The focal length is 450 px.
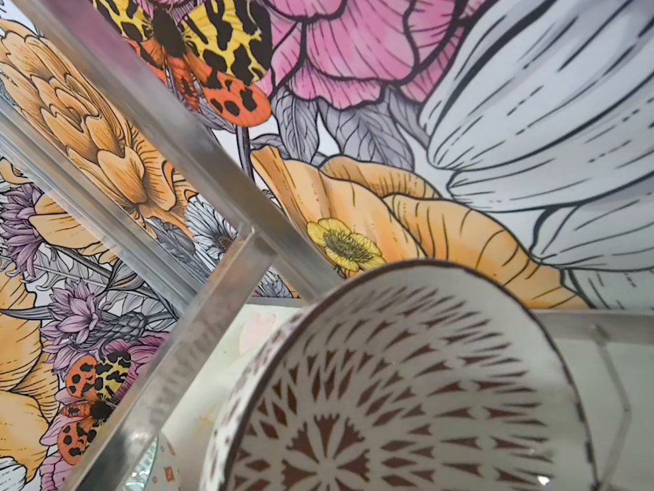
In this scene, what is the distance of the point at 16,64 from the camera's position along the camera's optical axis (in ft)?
1.326

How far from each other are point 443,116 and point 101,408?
0.556m

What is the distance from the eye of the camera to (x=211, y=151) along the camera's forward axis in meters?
0.141

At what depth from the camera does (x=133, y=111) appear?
0.131m

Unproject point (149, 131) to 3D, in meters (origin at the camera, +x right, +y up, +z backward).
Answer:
(-0.056, 0.033, -0.135)

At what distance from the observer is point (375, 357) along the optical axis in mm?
139

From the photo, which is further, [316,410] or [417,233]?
[417,233]

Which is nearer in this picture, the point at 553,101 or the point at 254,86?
the point at 553,101

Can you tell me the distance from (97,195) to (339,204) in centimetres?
38.8

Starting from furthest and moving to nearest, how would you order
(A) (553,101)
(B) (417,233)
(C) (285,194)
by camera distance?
(C) (285,194)
(B) (417,233)
(A) (553,101)

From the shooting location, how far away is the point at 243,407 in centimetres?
8.0

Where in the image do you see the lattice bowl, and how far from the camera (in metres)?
(390, 466), 0.143 metres

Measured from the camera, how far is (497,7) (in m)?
0.173

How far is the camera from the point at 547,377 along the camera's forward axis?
0.137m

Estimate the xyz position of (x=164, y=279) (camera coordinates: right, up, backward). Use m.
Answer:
(-0.234, -0.046, -0.605)

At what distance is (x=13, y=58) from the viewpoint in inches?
15.61

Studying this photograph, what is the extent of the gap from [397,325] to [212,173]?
72 millimetres

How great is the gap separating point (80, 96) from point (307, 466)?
384mm
